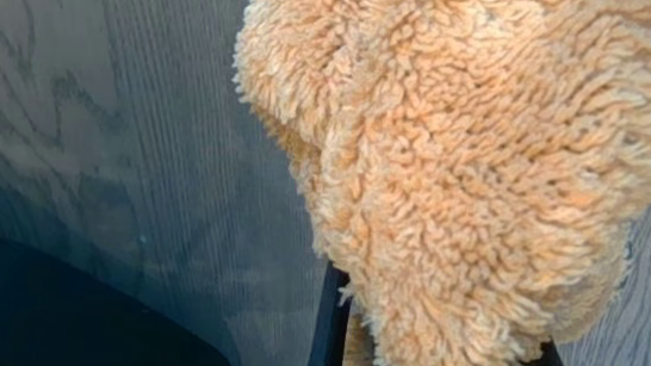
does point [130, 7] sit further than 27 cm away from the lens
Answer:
Yes
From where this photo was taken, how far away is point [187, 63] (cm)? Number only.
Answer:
41.6
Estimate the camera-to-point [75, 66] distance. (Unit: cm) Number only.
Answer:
42.8
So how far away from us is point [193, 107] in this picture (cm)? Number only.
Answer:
43.3
